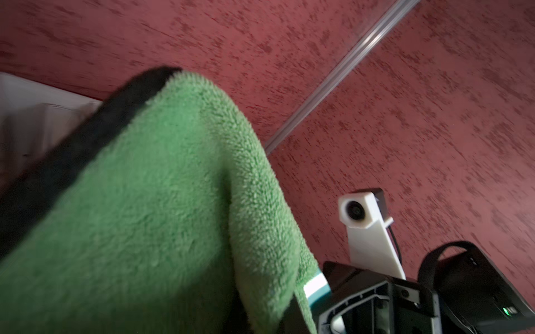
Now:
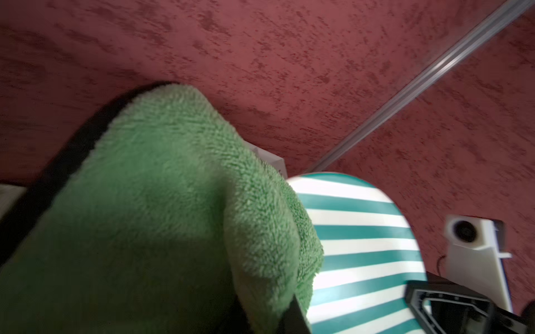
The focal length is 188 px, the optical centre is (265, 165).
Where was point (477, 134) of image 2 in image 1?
[402, 101]
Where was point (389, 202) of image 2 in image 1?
moved
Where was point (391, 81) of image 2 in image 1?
[330, 52]
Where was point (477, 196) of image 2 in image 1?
[403, 156]
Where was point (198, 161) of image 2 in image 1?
moved
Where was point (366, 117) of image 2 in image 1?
[310, 91]
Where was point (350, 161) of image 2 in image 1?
[300, 136]
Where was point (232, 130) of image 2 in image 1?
moved
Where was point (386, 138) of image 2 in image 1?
[329, 111]
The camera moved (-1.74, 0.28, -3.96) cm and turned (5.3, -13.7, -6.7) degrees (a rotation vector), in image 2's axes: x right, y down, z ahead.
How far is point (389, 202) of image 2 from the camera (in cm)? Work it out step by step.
Same point in image 1: it moved, so can't triangulate
Depth by eye ≈ 16.1 cm
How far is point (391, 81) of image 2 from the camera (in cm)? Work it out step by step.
Same point in image 1: (330, 52)
Lens distortion: small, but non-square pixels can throw off triangulation
Depth by eye ≈ 55.3 cm
